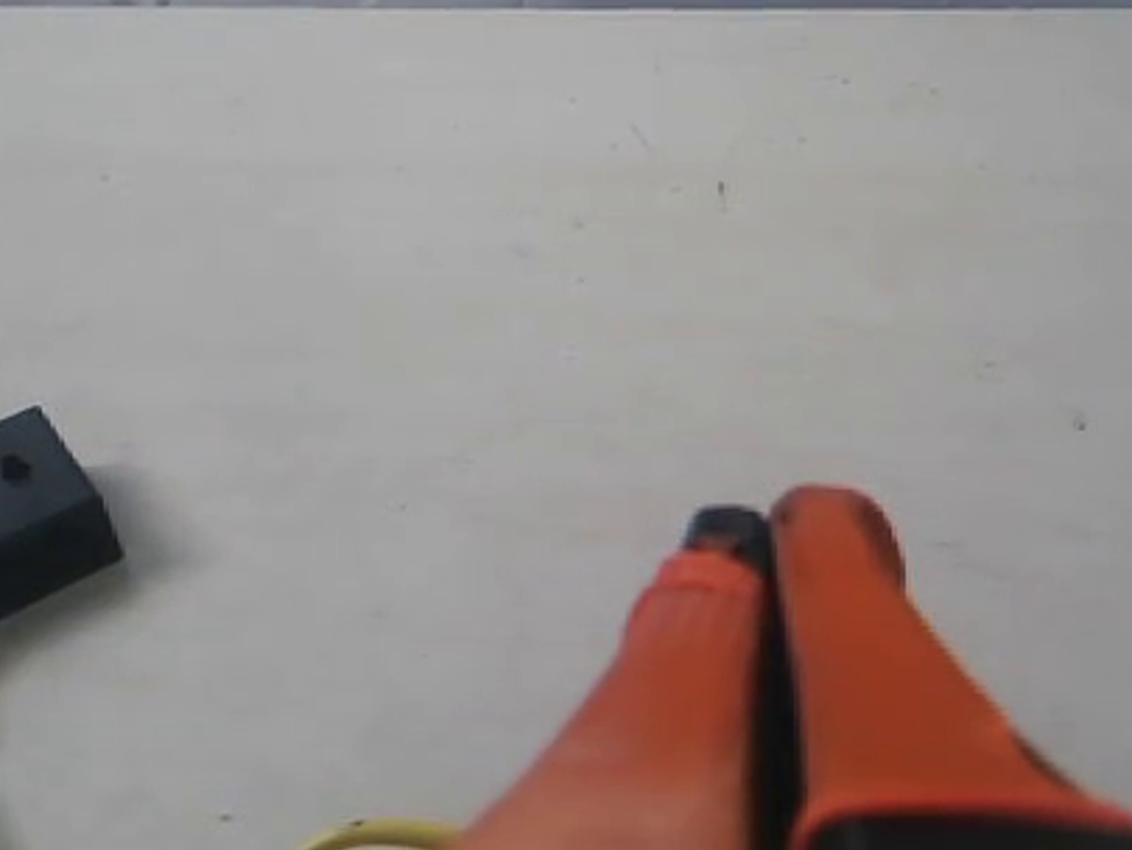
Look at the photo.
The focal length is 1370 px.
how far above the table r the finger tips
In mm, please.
I'd estimate 179 mm.
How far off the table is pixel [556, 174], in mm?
Its height is 0 mm.
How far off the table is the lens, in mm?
It's 272 mm up.
